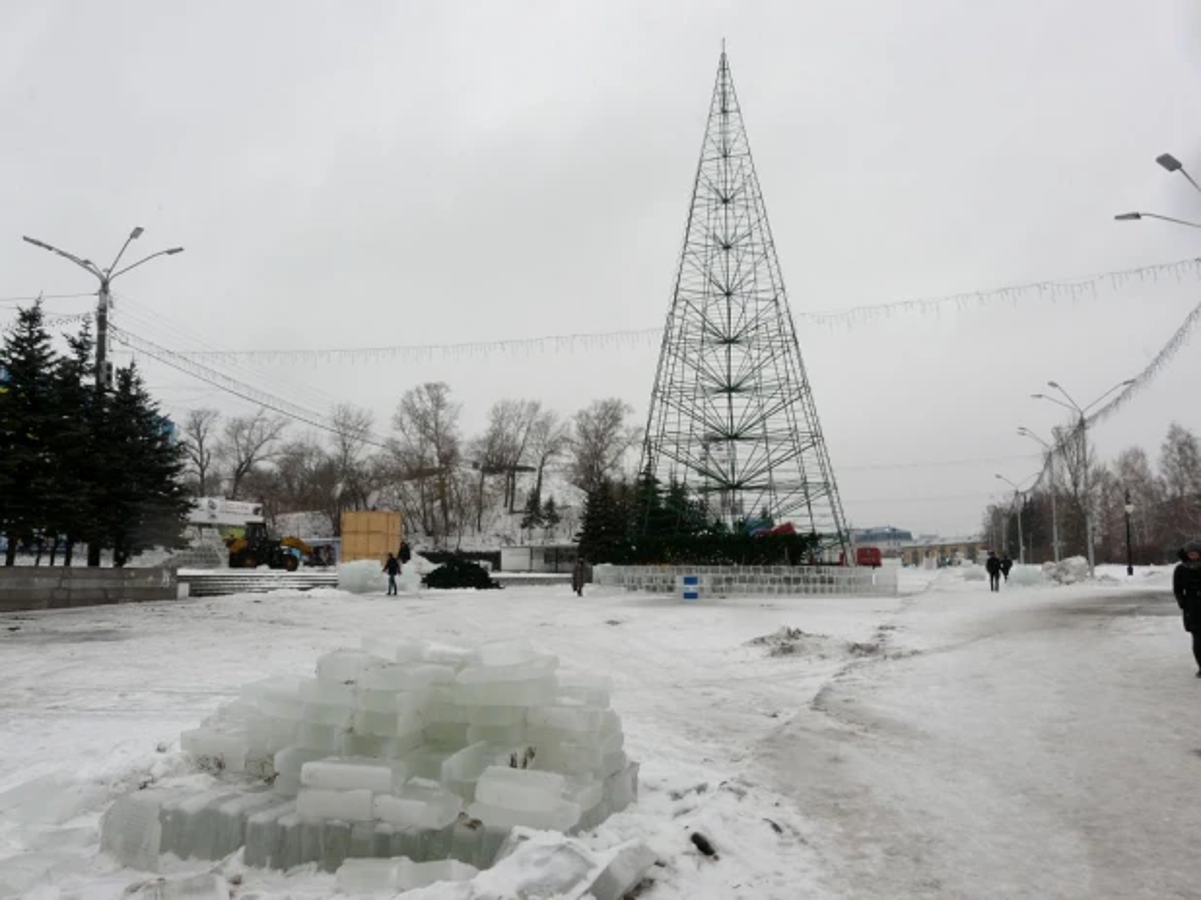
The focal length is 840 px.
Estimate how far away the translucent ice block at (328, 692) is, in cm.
511.3
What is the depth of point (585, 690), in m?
5.664
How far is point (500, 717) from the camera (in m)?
5.094
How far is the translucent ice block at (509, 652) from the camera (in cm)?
537.9
